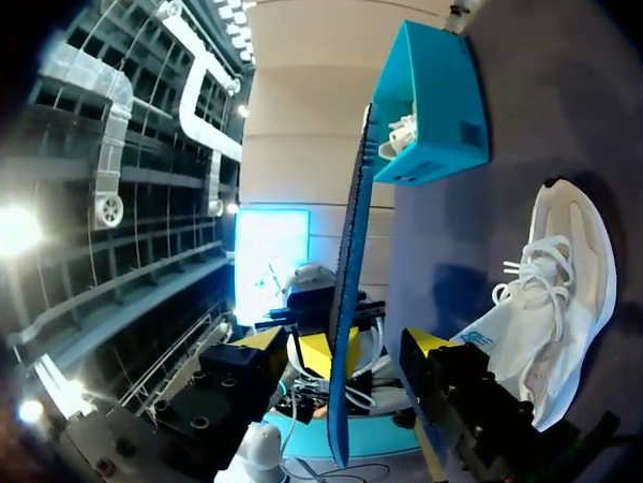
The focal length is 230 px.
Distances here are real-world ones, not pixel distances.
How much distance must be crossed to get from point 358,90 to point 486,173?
2022mm

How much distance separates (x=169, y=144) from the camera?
4.037m

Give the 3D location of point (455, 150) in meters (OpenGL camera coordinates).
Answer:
(0.204, 0.143, -0.284)

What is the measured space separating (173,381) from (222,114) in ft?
24.440

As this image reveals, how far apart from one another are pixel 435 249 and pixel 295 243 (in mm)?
1464

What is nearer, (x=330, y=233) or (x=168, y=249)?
(x=330, y=233)

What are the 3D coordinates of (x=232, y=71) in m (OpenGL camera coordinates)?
(-2.674, 4.770, -4.677)

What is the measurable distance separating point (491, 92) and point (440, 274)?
40.5cm

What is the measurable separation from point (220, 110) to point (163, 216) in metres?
3.228

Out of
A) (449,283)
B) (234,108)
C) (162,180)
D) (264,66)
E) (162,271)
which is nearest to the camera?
(449,283)

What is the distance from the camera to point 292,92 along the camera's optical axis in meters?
1.829

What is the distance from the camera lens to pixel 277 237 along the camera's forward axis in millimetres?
1872

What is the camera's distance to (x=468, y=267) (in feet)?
1.154

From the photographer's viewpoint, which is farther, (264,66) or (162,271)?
(162,271)

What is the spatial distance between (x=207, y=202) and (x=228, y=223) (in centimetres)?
106.5

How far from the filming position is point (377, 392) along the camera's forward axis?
1225mm

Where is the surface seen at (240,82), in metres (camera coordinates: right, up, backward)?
(-2.431, 4.507, -4.970)

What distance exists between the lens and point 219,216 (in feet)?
20.521

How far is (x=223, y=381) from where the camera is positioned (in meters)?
0.066

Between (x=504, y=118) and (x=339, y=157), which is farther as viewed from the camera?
(x=339, y=157)

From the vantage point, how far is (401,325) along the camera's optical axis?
71.3 cm

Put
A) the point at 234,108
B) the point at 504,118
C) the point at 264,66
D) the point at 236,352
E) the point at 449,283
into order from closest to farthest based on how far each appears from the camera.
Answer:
the point at 236,352, the point at 504,118, the point at 449,283, the point at 264,66, the point at 234,108

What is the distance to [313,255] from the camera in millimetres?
2025
